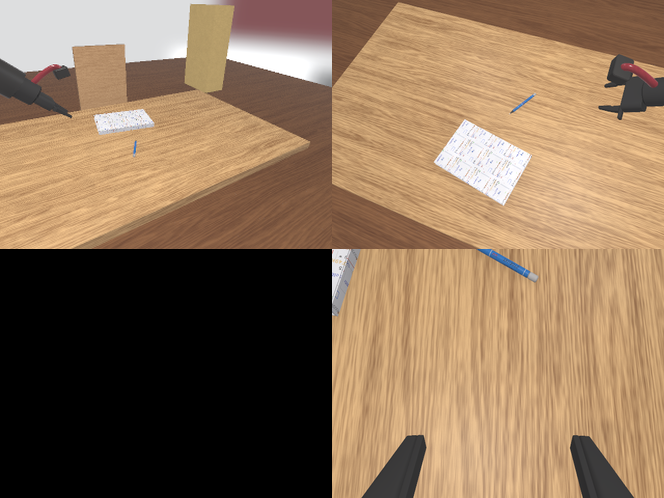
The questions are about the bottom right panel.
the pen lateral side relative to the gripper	right
